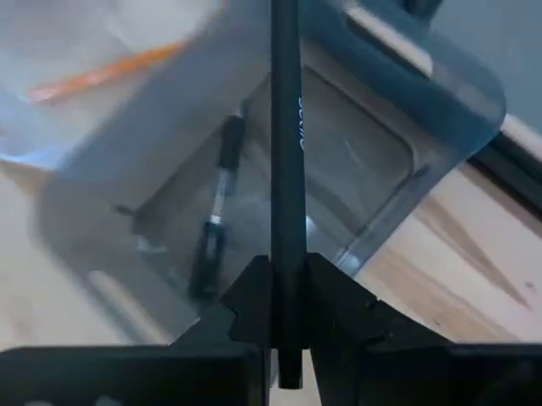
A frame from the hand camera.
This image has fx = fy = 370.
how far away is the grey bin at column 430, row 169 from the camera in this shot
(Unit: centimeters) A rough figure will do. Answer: Around 24 cm
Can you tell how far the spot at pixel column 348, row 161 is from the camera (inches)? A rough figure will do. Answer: Around 10 in
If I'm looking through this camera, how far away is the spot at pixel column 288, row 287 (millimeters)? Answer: Around 97 mm
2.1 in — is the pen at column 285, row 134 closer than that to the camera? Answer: No
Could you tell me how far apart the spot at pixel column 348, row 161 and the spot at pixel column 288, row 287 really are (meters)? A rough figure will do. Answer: Around 0.16 m
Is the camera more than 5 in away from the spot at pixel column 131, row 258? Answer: Yes
